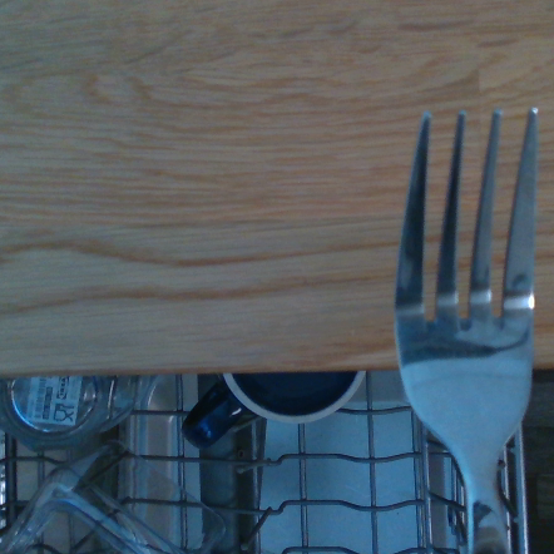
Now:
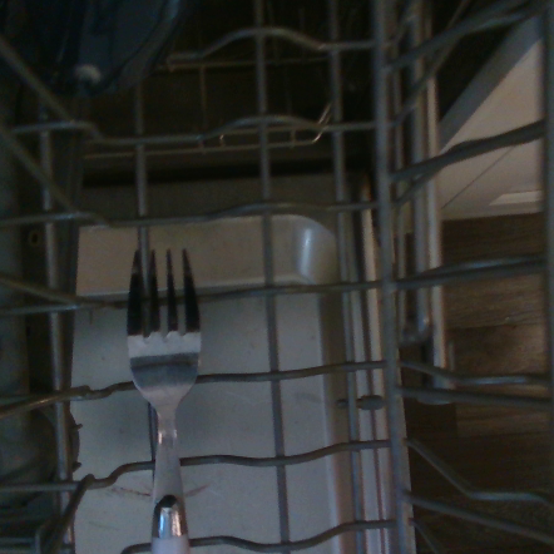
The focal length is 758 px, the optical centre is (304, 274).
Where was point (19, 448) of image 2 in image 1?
out of view
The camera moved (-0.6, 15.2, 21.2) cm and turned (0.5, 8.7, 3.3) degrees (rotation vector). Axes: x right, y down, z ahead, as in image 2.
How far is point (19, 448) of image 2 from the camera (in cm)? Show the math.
Match in image 1: out of view, so can't triangulate
Estimated depth ≈ 30.0 cm
